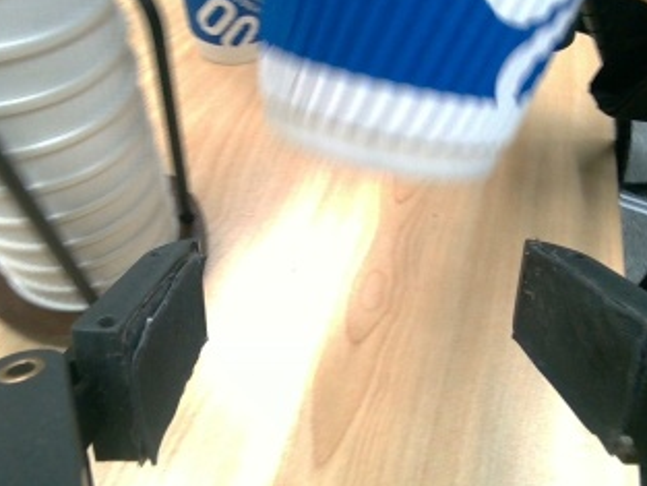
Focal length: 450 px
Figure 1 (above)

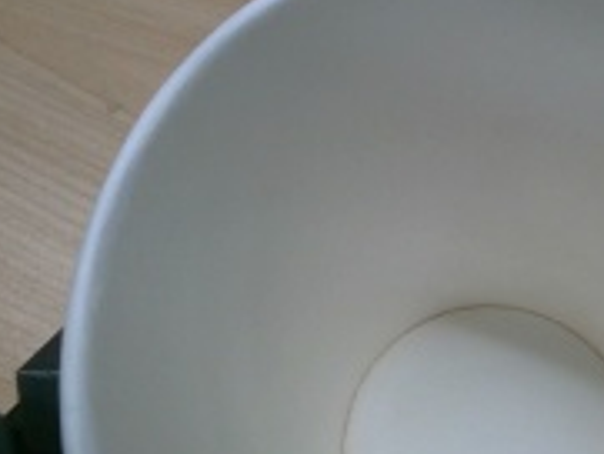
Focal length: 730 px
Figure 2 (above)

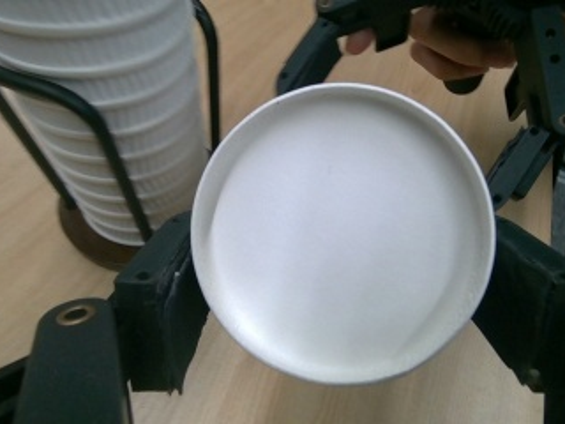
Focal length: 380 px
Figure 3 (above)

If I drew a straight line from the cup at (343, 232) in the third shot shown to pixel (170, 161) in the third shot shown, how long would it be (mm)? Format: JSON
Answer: {"estimate_mm": 133}
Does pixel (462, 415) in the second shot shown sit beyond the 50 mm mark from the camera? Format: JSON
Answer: {"estimate": true}
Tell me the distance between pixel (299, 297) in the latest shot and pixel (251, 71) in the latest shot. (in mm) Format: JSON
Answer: {"estimate_mm": 315}
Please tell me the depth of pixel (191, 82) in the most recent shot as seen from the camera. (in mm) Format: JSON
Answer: {"estimate_mm": 173}
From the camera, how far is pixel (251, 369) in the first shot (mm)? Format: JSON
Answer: {"estimate_mm": 200}
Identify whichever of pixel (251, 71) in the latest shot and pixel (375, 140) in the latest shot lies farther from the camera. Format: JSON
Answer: {"estimate": "pixel (251, 71) in the latest shot"}
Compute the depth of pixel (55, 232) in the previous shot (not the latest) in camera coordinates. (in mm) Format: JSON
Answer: {"estimate_mm": 187}
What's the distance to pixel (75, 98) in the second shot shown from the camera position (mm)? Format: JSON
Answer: {"estimate_mm": 207}
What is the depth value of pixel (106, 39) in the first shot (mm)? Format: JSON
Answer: {"estimate_mm": 128}
